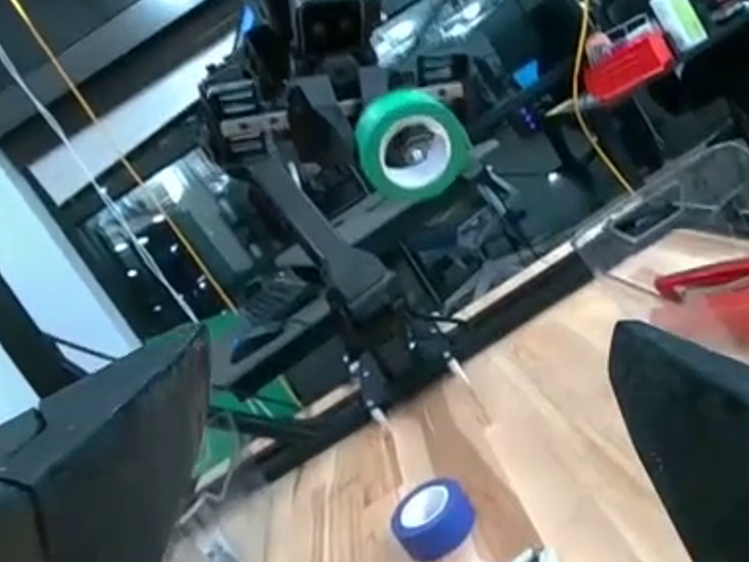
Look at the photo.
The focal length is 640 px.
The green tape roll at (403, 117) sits 35.7 cm from the camera.
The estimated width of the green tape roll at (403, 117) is 6.5 cm.
